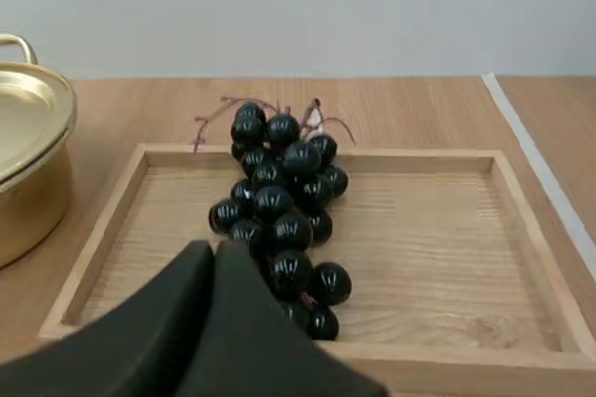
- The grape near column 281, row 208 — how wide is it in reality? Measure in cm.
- 2.0 cm
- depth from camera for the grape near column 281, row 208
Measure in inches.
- 10.4 in
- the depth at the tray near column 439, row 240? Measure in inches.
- 11.9 in
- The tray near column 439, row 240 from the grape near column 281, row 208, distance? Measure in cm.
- 10.6 cm
